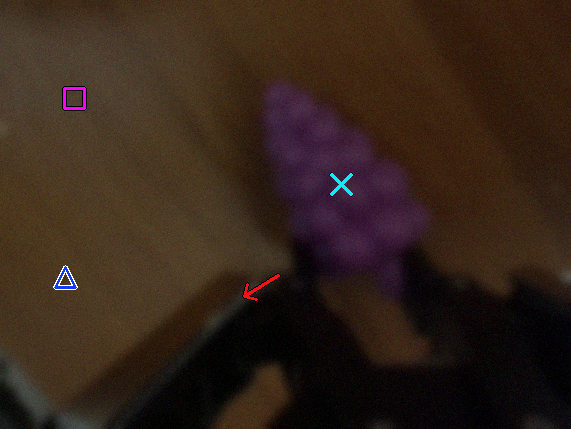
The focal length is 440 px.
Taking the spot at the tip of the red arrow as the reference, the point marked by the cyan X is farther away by 2.9 cm.
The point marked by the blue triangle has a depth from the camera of 20.1 cm.
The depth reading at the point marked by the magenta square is 18.3 cm.
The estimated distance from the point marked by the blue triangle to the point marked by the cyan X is 13.8 cm.
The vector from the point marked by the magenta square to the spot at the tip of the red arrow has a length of 12.4 cm.
